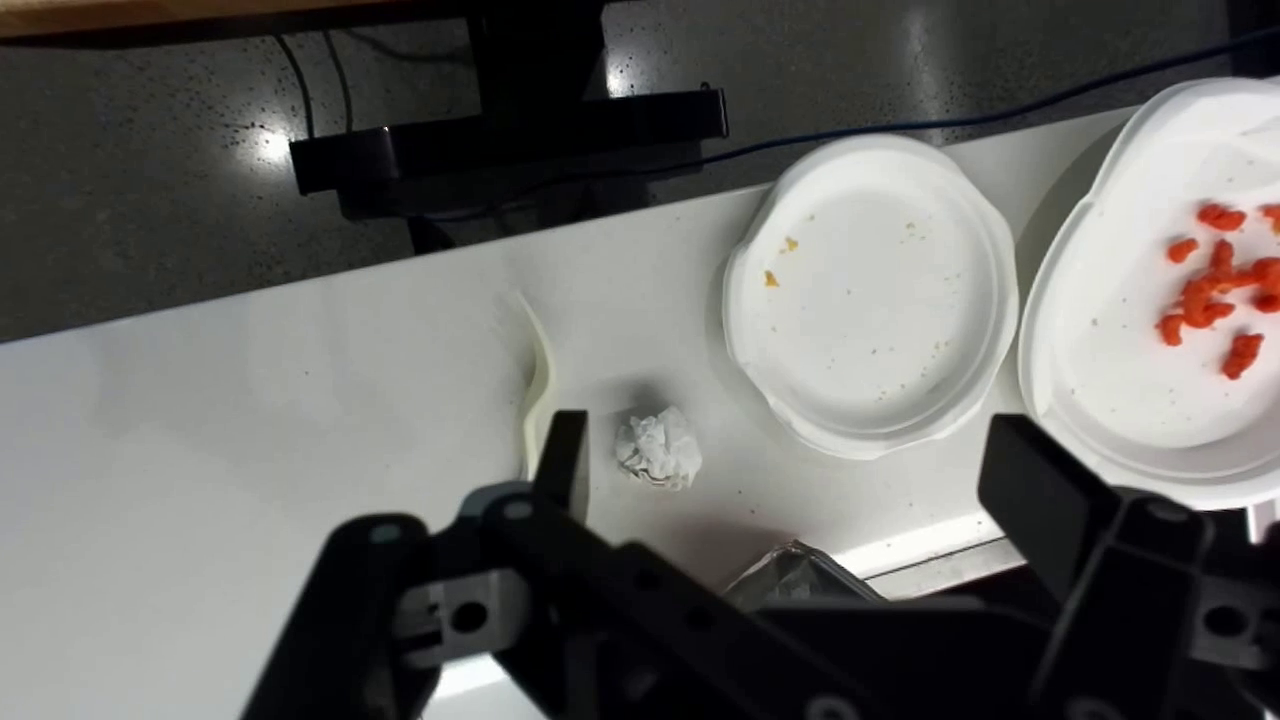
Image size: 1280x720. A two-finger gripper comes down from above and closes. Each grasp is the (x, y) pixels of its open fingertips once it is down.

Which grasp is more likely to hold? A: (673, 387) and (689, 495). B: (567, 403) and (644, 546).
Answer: A

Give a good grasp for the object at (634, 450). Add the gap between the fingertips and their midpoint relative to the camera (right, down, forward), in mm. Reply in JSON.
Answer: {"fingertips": [[578, 462], [730, 434]], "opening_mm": 72, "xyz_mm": [5, 39, 337]}

